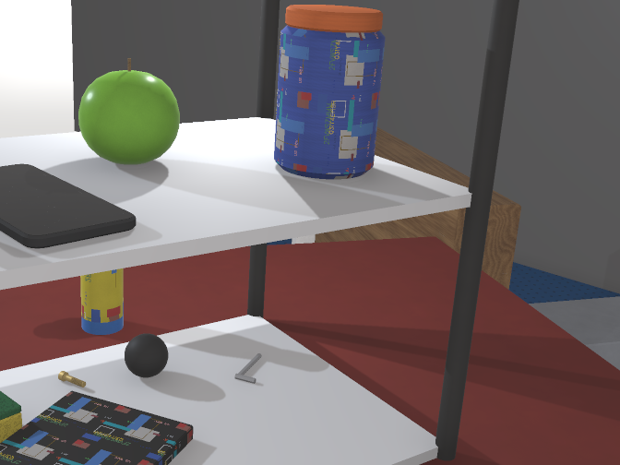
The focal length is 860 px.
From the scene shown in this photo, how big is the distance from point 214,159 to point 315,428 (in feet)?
0.843

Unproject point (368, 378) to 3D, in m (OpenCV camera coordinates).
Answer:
(0.060, 0.151, 0.890)

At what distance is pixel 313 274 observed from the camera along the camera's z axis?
3.789 feet

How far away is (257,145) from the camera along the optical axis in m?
0.794

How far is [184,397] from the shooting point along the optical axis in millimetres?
806

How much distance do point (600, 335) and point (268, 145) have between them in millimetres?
1722

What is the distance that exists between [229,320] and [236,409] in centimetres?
19.3

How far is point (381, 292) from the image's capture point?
1110 mm

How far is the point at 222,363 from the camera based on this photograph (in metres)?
0.876

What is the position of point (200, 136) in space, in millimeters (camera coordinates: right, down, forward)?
(-104, -92, 815)

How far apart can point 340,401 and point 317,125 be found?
0.285 m

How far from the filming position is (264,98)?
907 millimetres

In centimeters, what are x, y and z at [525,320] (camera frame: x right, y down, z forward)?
(26.2, 10.7, 105.8)

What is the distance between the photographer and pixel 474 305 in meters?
0.713

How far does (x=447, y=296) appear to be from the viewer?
3.653 ft

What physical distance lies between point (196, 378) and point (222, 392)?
0.036m

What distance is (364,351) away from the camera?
0.947 m

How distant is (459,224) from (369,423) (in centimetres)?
86.2
